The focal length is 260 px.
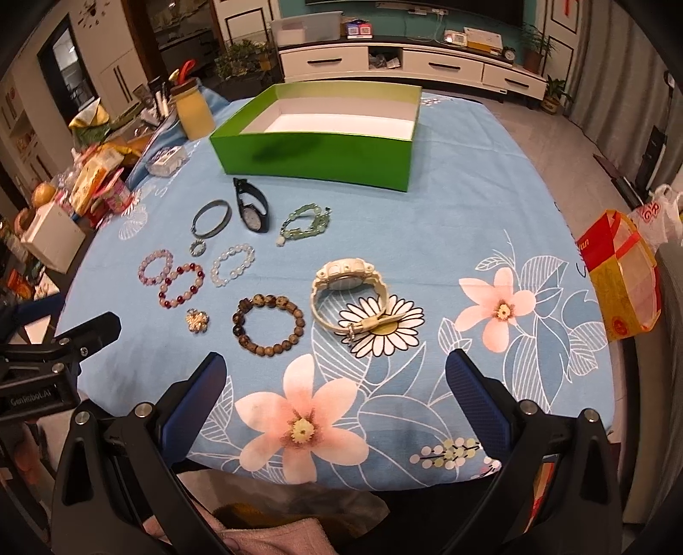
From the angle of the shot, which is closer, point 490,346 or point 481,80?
point 490,346

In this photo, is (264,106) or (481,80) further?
(481,80)

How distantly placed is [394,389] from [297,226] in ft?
0.645

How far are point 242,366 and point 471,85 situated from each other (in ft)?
7.063

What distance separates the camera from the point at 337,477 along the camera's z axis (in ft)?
0.522

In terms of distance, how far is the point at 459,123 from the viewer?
396mm

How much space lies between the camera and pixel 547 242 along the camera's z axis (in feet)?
0.811

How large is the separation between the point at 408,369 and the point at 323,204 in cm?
20.5

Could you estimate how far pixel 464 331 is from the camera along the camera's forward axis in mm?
210

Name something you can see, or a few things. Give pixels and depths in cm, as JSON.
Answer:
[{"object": "cream watch", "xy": [350, 294], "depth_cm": 24.0}, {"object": "black watch", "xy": [252, 211], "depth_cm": 27.0}, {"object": "open green box", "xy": [316, 155], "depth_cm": 29.1}]

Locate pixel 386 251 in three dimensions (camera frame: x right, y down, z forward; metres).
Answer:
(0.049, -0.027, 0.261)

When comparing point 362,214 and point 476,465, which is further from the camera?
point 362,214

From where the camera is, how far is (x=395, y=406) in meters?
0.185

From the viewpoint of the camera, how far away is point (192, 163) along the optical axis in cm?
40.3

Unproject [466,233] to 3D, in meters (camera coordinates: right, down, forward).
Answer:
(0.142, -0.049, 0.263)

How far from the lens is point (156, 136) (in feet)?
1.274

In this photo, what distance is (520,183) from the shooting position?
0.992 ft

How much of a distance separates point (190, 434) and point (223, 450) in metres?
0.144
